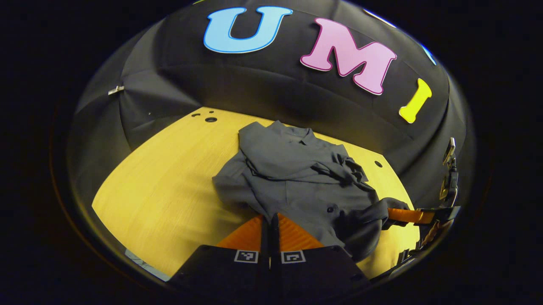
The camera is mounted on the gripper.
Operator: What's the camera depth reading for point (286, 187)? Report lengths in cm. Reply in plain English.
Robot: Point (286, 187) sits about 31.0cm away.
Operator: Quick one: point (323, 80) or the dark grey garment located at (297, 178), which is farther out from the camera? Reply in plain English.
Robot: Point (323, 80) is farther.
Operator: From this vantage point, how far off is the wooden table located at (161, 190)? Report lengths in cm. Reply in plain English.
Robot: Estimated at 22.4cm.
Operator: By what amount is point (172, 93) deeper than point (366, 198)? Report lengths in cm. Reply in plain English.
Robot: Estimated 18.4cm.
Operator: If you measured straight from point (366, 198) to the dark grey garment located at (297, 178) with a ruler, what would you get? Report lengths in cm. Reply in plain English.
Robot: I'd say 22.4cm.
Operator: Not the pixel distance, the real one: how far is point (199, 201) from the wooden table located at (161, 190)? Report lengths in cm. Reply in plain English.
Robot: ~10.4cm
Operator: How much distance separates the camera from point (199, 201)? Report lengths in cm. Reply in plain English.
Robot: It's roughly 23.9cm from the lens.
